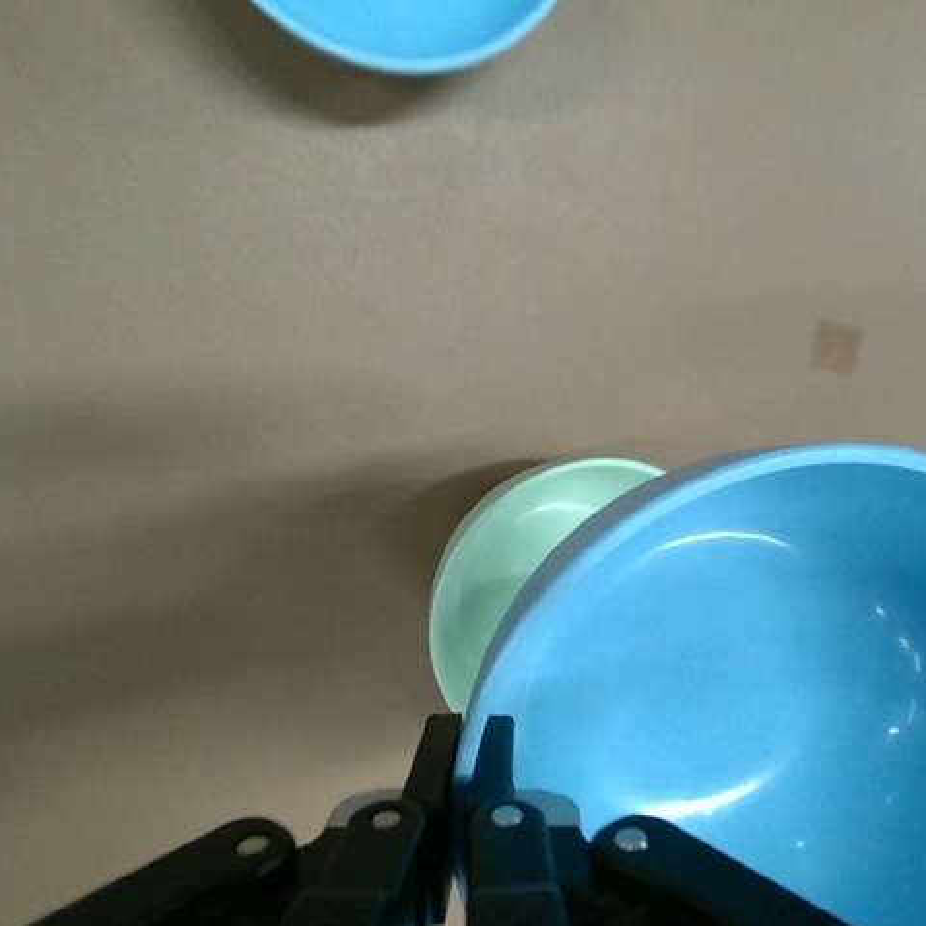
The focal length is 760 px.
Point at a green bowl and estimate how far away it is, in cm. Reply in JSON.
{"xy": [515, 560], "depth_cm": 33.4}
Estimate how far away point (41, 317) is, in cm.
27.2
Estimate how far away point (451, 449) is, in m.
0.337
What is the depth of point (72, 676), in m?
0.305
